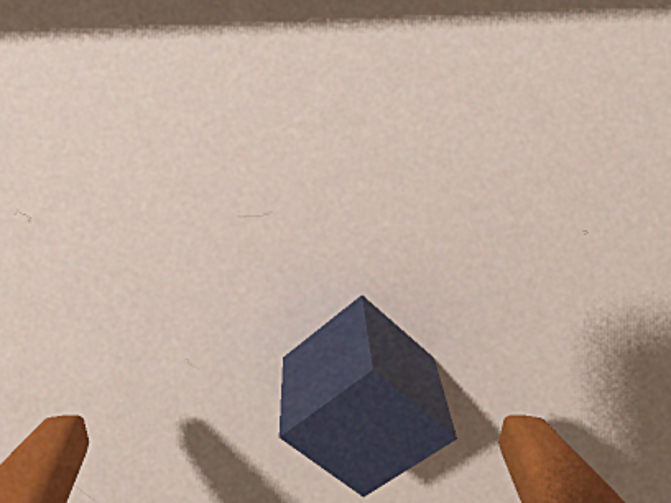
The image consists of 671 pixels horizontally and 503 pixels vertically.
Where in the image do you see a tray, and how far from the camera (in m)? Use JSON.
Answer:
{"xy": [255, 203], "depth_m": 0.110}

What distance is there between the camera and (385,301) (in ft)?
0.399

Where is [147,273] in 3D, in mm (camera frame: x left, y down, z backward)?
(37, 4, -116)

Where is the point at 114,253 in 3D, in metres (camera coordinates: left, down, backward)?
(0.042, 0.000, -0.114)

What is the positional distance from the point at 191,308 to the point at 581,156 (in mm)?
77

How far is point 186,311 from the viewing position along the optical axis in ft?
0.397

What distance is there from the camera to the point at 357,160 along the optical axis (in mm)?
107

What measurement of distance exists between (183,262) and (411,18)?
59 mm

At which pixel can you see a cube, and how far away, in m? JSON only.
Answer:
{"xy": [364, 400], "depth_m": 0.104}

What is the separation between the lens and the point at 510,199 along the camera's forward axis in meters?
0.112

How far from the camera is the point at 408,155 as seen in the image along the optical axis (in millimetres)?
107

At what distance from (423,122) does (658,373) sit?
77 mm

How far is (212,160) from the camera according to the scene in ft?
0.346

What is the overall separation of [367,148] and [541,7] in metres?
0.034

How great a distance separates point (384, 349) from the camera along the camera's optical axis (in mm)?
111

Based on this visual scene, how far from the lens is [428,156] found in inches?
4.22
